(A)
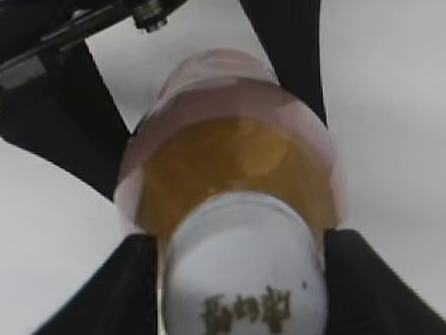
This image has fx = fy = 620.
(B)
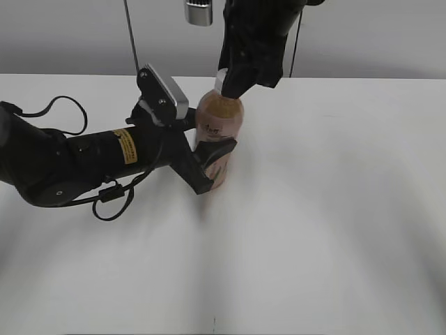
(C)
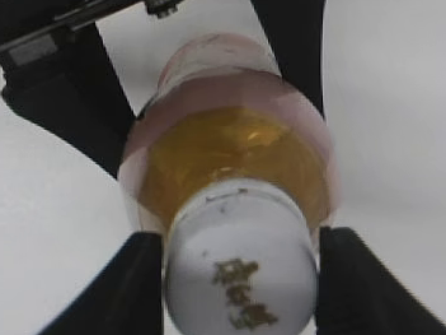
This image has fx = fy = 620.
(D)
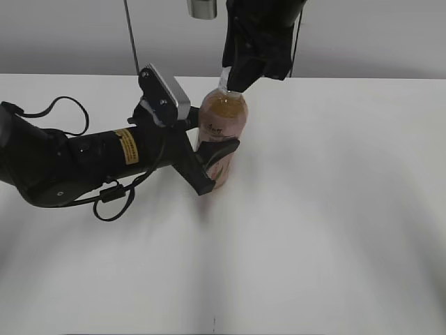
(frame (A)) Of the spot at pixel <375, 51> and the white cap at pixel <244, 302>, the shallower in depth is the white cap at pixel <244, 302>.
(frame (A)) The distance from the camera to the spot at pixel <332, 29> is 0.32 m.
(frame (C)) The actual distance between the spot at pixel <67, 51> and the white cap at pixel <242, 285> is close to 0.11 m.
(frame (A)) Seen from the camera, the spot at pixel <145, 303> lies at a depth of 0.10 m.
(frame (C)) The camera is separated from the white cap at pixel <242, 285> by 0.11 m.
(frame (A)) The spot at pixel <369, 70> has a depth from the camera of 0.32 m.
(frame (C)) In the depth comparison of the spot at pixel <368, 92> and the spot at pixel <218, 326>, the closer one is the spot at pixel <218, 326>.
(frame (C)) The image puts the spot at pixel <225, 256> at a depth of 0.11 m.
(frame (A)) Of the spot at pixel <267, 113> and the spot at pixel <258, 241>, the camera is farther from the spot at pixel <267, 113>.
